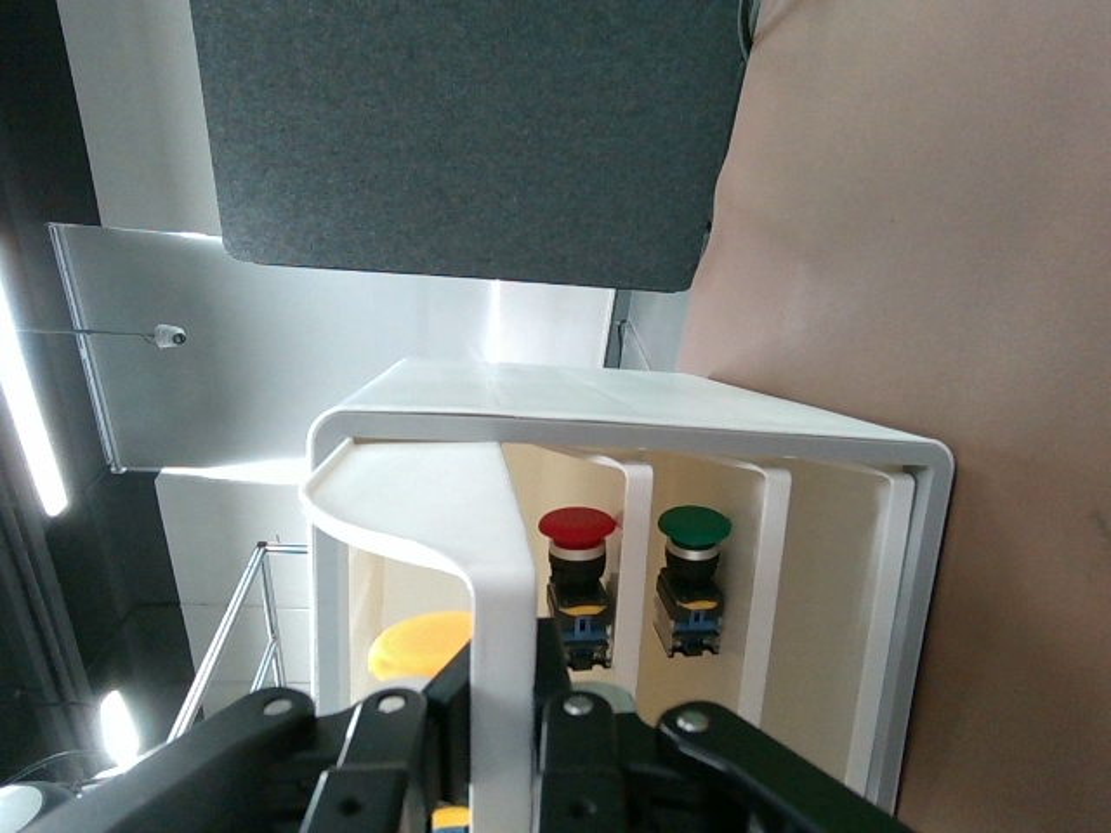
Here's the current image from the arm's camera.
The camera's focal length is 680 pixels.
1. Does the yellow cap near (400,649) fail to be nearer the lens than the red-capped button near (577,528)?
no
2. If the robot grabbed the yellow cap near (400,649) when it meant to grab the red-capped button near (577,528), did it err to the right or left?
left
3. If a tape measure were stretched from the green-capped button near (696,528) to the yellow cap near (400,649), which way would it unroll in the image, right or left?
left
4. Using a depth slice that isolates whichever of the red-capped button near (577,528) and the yellow cap near (400,649) is nearer, would the slice contain the yellow cap near (400,649)?
yes
